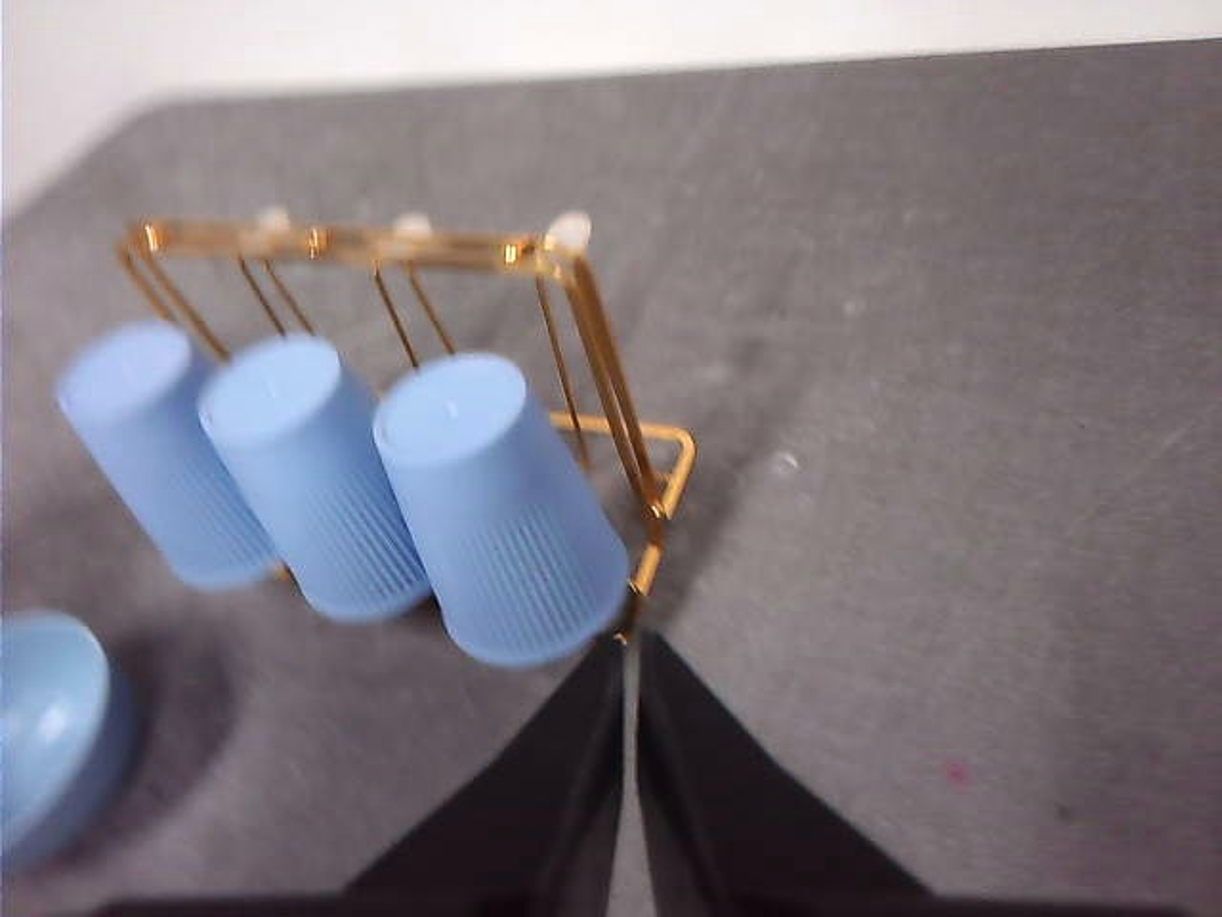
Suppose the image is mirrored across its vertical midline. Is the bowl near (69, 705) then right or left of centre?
right
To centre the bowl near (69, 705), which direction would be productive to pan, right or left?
left
